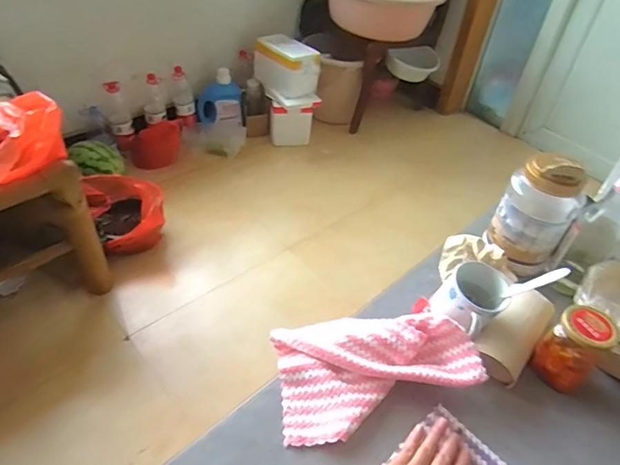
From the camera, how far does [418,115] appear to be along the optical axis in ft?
7.585

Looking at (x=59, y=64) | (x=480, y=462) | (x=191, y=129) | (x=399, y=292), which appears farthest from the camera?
(x=191, y=129)

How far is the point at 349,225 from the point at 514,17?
1.142 metres

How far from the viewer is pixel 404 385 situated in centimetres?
60.1

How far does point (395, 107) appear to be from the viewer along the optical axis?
7.752ft

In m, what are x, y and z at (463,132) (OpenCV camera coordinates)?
(0.724, -0.473, 2.199)

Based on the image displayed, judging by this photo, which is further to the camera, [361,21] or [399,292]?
[361,21]

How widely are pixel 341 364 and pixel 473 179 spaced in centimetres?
154.5

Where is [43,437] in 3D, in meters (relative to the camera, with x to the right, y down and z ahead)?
(-0.631, 0.487, 1.107)

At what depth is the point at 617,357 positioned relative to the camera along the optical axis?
57.8cm

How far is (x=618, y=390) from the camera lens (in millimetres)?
611

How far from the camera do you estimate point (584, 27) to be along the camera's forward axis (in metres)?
1.779

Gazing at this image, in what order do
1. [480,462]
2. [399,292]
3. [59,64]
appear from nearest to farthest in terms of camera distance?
[480,462] < [399,292] < [59,64]

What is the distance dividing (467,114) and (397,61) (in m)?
0.517

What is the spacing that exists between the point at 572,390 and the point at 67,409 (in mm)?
1116

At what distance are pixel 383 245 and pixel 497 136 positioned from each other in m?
0.938

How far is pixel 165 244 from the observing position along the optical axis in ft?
5.094

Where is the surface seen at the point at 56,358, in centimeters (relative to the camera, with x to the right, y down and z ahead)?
(-67.7, 33.6, 124.6)

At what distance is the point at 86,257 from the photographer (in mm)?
1267

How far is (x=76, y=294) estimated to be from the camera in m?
1.368

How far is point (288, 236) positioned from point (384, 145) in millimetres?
741

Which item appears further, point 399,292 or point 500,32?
point 500,32

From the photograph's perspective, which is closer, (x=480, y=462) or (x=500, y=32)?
(x=480, y=462)
